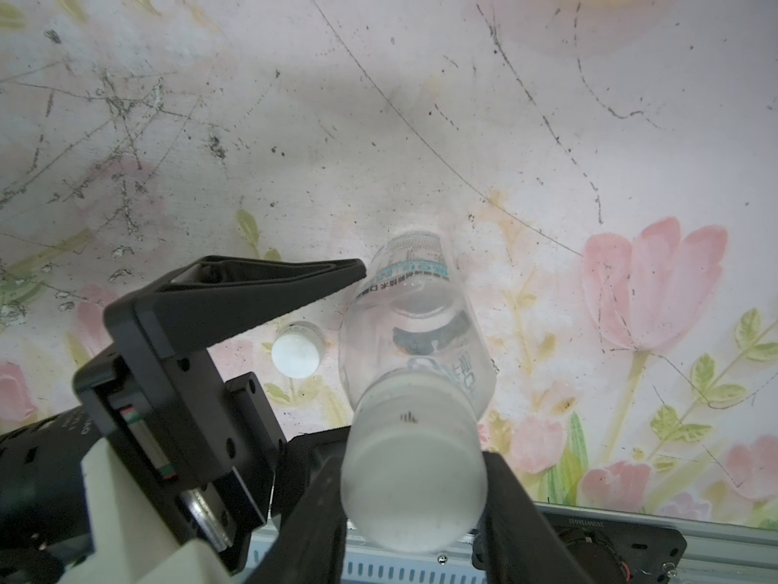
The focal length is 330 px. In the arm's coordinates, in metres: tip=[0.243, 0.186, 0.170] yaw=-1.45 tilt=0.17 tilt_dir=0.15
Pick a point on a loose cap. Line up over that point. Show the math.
Loose cap: pixel (296, 348)
Going straight down, the gripper lands at: (412, 471)
Gap right in the image ≈ -0.093 m
Gap up in the image ≈ -0.045 m (measured in the arm's xy plane; from this camera angle, the point appears above the landing spot)
Image right, in the arm's axes = (cos(yaw), sin(yaw)) = (cos(-1.45), sin(-1.45)) = (0.121, -0.993)
Image up, in the arm's axes = (-sin(yaw), cos(yaw)) = (0.993, 0.121)
Move = gap right * image right + gap up * image up = -0.093 * (0.121, -0.993) + (-0.045) * (0.993, 0.121) = (-0.056, 0.087) m
Goal = tip + move = (0.243, 0.186) + (-0.056, 0.087) = (0.187, 0.273) m
Distance to move = sqrt((-0.056)^2 + 0.087^2) = 0.103 m
Lined up before moving (within 0.02 m)? 0.103 >= 0.02, so no
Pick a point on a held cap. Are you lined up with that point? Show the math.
Held cap: pixel (413, 470)
Going straight down, the gripper lands at: (412, 471)
Gap right in the image ≈ 0.000 m
Gap up in the image ≈ 0.011 m
Image right, in the arm's axes = (cos(yaw), sin(yaw)) = (cos(-1.45), sin(-1.45)) = (0.121, -0.993)
Image up, in the arm's axes = (-sin(yaw), cos(yaw)) = (0.993, 0.121)
Move = gap right * image right + gap up * image up = 0.000 * (0.121, -0.993) + 0.011 * (0.993, 0.121) = (0.011, 0.001) m
Goal = tip + move = (0.243, 0.186) + (0.011, 0.001) = (0.254, 0.187) m
Distance to move = sqrt(0.011^2 + 0.001^2) = 0.011 m
Lined up (within 0.02 m)? 0.011 < 0.02, so yes
